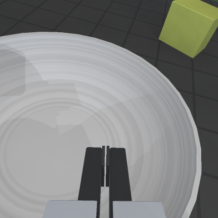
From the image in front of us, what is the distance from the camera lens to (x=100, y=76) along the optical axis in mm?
197

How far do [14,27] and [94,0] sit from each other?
162 millimetres

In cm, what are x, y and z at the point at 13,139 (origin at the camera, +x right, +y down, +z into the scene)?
(-7.7, 2.5, 15.8)

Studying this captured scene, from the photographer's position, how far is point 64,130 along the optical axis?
6.72 inches

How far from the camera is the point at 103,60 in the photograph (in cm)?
19.4

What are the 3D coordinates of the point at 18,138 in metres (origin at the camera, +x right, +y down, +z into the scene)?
(-0.073, 0.024, 0.159)

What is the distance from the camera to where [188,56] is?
0.283 meters

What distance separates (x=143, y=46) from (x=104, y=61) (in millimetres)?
113

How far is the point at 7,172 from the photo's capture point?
14.1cm

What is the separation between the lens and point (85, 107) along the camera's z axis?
189mm

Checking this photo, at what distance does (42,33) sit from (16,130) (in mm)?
92

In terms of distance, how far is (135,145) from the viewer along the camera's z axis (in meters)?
0.163

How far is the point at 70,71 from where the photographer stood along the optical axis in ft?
0.647

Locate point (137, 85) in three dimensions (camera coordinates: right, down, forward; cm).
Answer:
(2.7, -2.2, 18.4)

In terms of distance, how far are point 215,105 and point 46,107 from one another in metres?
0.186

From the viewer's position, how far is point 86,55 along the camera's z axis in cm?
19.5
